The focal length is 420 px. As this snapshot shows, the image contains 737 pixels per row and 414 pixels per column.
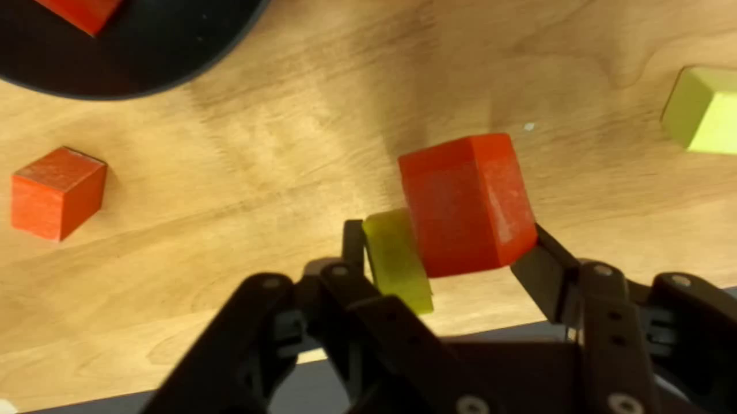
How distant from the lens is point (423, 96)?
0.222m

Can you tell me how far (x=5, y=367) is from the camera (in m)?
0.356

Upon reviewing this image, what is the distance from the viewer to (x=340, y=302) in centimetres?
10.6

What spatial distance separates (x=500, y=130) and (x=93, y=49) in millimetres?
199

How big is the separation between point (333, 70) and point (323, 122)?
0.028 m

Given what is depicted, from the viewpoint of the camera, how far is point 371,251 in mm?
158

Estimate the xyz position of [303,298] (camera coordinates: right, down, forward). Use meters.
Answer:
(-0.018, 0.025, 0.117)

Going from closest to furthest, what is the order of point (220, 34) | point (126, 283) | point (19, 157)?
point (220, 34) → point (19, 157) → point (126, 283)

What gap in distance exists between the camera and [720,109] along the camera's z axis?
18.9cm

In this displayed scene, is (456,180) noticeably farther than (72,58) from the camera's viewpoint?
No

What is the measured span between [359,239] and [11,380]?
1.319 feet

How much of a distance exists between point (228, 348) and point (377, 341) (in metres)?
0.032

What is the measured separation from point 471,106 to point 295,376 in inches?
10.24

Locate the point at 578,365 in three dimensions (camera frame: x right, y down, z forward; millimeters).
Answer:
(42, 31, 85)

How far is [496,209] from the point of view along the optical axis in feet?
0.463

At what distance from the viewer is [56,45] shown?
0.591 ft

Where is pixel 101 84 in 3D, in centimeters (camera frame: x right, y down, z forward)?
(-10.7, -5.0, 16.8)

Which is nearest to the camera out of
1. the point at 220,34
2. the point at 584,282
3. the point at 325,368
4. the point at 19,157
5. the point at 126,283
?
the point at 584,282

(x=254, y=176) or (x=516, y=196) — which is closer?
(x=516, y=196)

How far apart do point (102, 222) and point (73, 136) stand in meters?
0.059

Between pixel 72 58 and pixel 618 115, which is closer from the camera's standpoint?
pixel 72 58

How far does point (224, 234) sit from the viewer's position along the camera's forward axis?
0.274 m

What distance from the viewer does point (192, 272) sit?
0.292 metres
